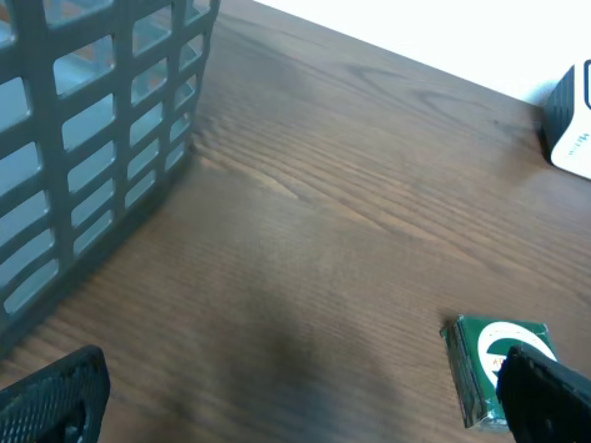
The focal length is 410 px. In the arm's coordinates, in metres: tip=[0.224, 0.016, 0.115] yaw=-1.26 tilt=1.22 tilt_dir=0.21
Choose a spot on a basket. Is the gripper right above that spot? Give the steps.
Basket: pixel (50, 85)
Where the gripper would land: below the image
Error right in the image ≈ -0.080 m
Error up in the image ≈ 0.071 m
Image right, in the arm's axes = (cos(yaw), sin(yaw)) = (cos(-1.26), sin(-1.26)) = (0.306, -0.952)
Image up, in the arm's axes = (-sin(yaw), cos(yaw)) = (0.952, 0.306)
Move = error right · image right + error up · image up = -0.080 · (0.306, -0.952) + 0.071 · (0.952, 0.306) = (0.043, 0.098) m
New position = tip + move = (0.224, 0.016) + (0.043, 0.098) = (0.267, 0.114) m
Distance to move = √(0.043² + 0.098²) = 0.107 m
Lined up (within 0.02 m)? 0.107 ≥ 0.02, so no
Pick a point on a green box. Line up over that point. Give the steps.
Green box: pixel (480, 337)
Where the gripper would land: below the image
Error right in the image ≈ 0.141 m
Error up in the image ≈ 0.079 m
Image right, in the arm's axes = (cos(yaw), sin(yaw)) = (cos(-1.26), sin(-1.26)) = (0.306, -0.952)
Image up, in the arm's axes = (-sin(yaw), cos(yaw)) = (0.952, 0.306)
Move = error right · image right + error up · image up = 0.141 · (0.306, -0.952) + 0.079 · (0.952, 0.306) = (0.118, -0.110) m
New position = tip + move = (0.224, 0.016) + (0.118, -0.110) = (0.342, -0.094) m
Distance to move = √(0.118² + (-0.110)²) = 0.161 m
Lined up before the move (within 0.02 m)? 0.161 ≥ 0.02, so no
